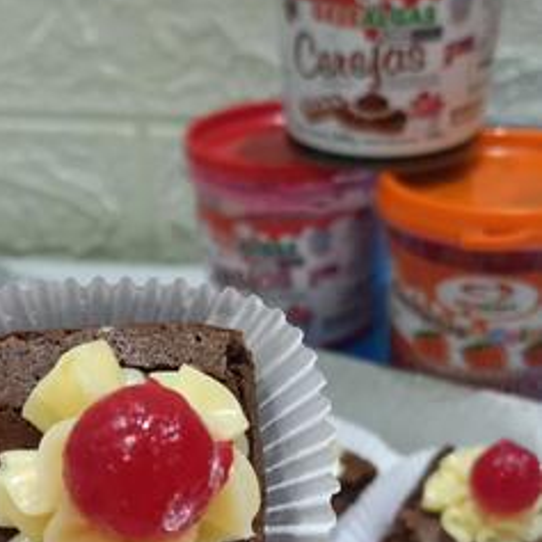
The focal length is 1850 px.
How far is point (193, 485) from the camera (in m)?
0.241
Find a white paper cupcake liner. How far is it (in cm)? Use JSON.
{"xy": [287, 517], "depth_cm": 27.0}
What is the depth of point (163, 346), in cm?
26.9
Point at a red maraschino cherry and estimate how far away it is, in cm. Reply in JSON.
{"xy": [145, 463], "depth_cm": 23.8}
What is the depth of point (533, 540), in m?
0.375
